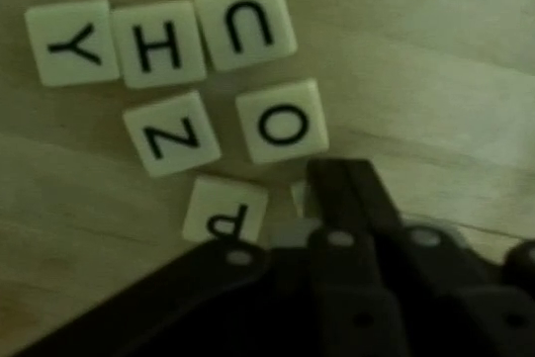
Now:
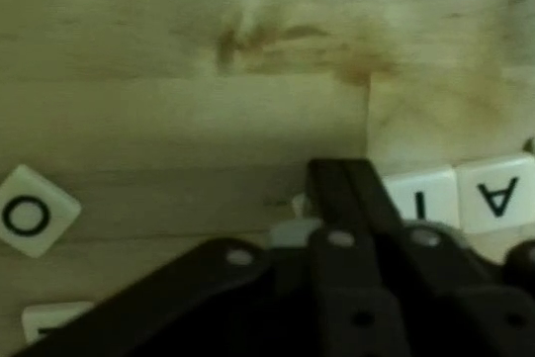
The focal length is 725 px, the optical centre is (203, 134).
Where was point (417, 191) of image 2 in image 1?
out of view
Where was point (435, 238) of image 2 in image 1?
on the gripper
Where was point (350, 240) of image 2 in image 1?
on the gripper
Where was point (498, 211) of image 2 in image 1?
out of view
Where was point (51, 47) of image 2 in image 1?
[447, 17]
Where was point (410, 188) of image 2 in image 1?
out of view
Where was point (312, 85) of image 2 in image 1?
out of view
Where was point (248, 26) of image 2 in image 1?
out of view
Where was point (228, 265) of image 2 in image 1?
on the gripper
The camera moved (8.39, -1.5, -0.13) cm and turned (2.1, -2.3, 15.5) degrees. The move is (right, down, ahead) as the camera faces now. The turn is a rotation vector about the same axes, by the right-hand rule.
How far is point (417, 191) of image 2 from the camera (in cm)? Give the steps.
Match in image 1: out of view, so can't triangulate
Estimated depth ≈ 17.1 cm
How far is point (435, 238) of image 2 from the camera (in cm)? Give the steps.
Match in image 1: it moves with the camera, so can't triangulate
Estimated depth ≈ 12.7 cm
